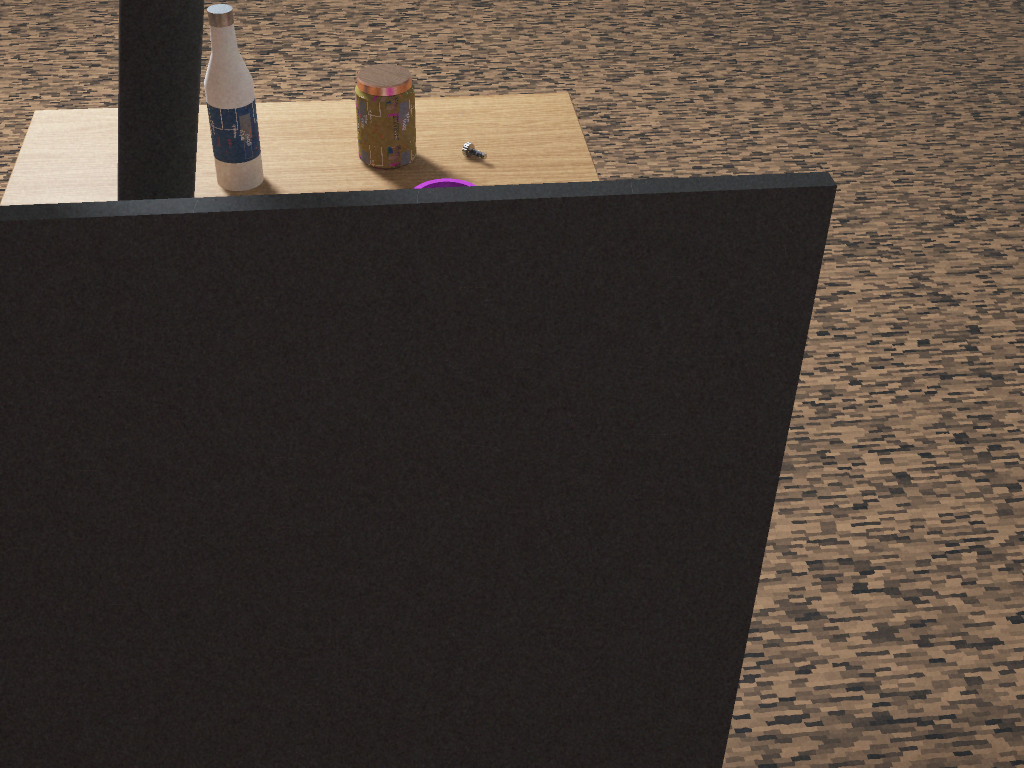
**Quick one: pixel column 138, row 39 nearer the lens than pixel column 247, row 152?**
yes

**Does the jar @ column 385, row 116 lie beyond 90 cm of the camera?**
yes

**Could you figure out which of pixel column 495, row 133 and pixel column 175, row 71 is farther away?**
pixel column 495, row 133

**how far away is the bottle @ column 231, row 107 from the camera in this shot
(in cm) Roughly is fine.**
160

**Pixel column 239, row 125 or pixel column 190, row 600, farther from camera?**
pixel column 239, row 125

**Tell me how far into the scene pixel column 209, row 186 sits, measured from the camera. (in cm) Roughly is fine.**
168

